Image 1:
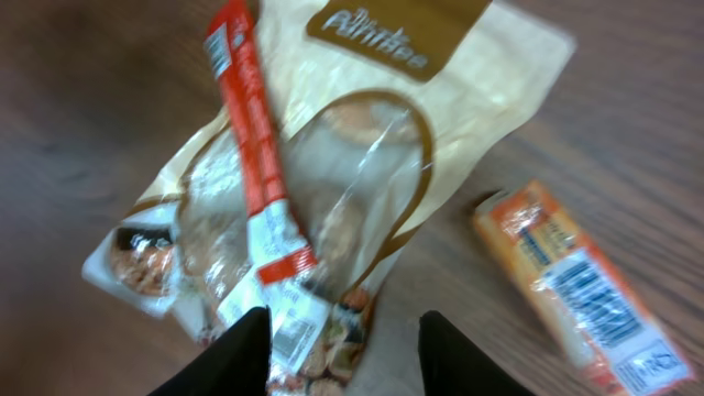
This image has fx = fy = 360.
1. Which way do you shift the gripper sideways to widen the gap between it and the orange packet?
left
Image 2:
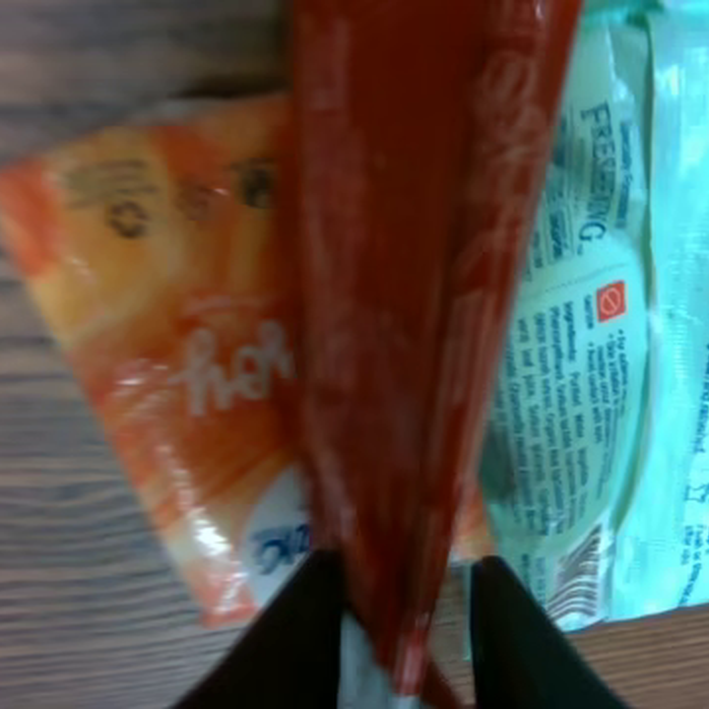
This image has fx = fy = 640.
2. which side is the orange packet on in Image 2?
left
